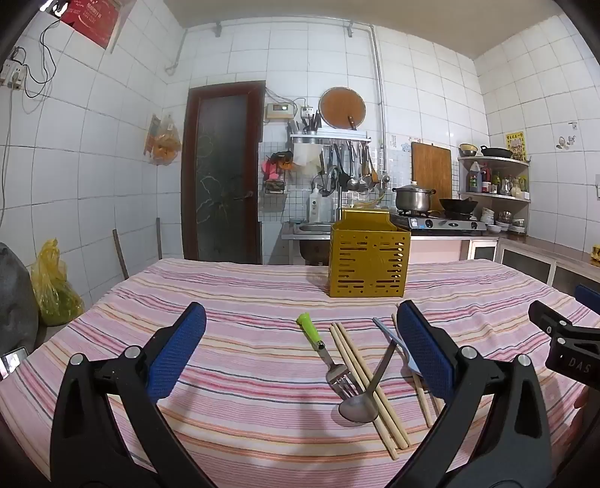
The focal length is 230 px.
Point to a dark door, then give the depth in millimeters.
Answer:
[221, 173], 1654 millimeters

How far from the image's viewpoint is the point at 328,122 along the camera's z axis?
1.58 metres

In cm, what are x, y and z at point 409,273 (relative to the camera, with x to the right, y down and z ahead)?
(27.4, 8.5, 52.9)

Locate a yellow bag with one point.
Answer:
[53,289]

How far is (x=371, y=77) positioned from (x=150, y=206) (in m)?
2.09

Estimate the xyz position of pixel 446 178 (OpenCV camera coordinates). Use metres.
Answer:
(1.284, -0.534, 1.689)

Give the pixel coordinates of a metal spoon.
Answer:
(366, 398)

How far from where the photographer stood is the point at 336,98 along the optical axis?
1.55 metres

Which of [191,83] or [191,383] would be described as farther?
[191,83]

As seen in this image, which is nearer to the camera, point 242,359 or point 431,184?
point 242,359

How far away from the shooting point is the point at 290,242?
123.1cm

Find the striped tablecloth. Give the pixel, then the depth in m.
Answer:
(244, 300), 0.393 m

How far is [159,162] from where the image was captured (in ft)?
5.19

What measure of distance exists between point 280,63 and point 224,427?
2.09 m

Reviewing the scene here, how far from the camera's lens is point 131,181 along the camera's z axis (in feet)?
4.17

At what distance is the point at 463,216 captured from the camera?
4.445ft

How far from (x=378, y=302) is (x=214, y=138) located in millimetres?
1706

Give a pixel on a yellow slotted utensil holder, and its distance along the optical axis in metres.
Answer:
(369, 259), 0.415 metres

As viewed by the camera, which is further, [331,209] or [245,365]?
[331,209]

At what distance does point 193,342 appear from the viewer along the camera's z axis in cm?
8.5

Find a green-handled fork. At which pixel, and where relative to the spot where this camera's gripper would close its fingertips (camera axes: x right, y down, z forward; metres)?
(324,351), offset (0.031, 0.104, 0.131)

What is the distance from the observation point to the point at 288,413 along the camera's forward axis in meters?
0.16

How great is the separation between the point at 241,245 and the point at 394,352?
5.280ft
